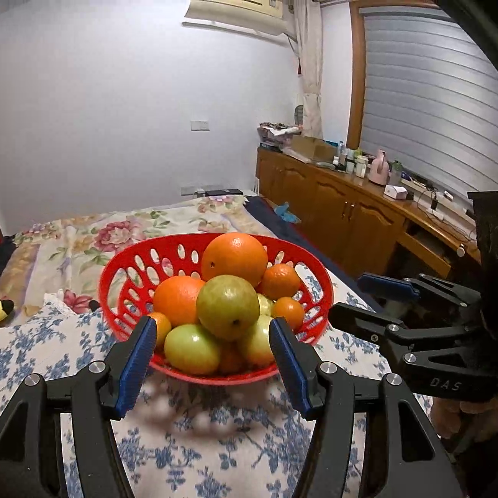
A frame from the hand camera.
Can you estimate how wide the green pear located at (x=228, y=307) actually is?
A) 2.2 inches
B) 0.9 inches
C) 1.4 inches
A) 2.2 inches
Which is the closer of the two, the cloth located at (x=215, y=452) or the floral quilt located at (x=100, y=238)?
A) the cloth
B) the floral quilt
A) the cloth
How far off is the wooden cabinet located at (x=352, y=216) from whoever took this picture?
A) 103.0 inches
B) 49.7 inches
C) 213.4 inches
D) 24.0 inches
B) 49.7 inches
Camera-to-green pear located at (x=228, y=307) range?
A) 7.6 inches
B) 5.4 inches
A) 7.6 inches
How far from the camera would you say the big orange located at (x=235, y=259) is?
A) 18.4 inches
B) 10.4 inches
B) 10.4 inches
